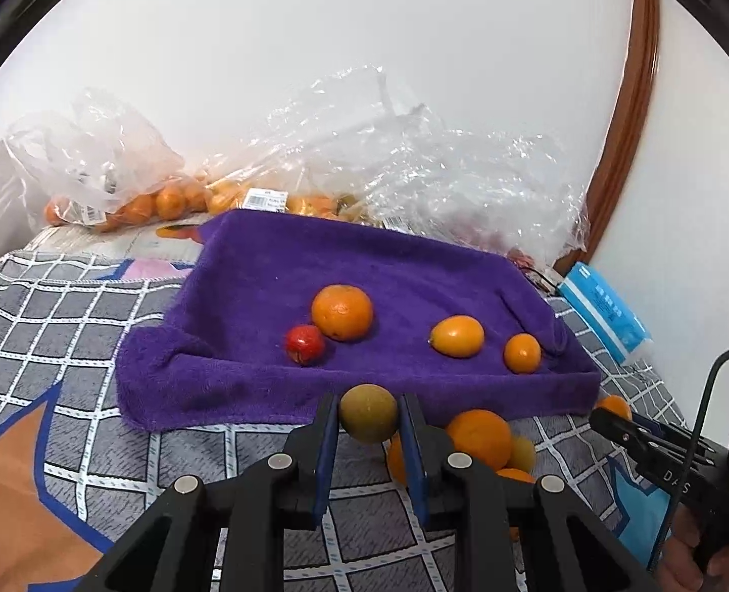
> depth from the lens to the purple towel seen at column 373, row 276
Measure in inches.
11.9 inches
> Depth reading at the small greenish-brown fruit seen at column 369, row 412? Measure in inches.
4.2 inches
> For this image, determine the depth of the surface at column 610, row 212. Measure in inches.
20.2 inches
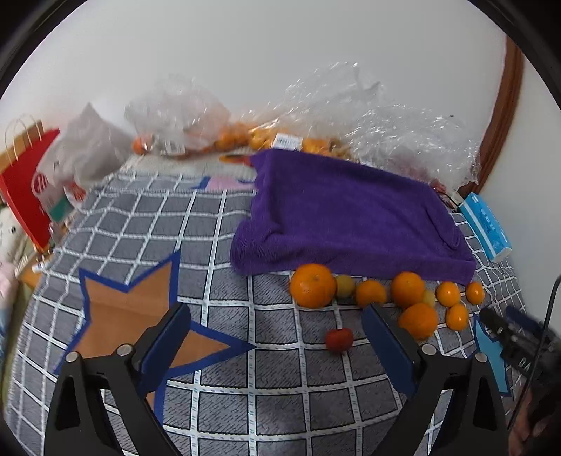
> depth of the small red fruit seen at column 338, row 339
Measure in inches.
6.2 inches
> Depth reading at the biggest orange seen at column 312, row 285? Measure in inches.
7.1 inches
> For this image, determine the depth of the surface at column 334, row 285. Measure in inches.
7.4 inches
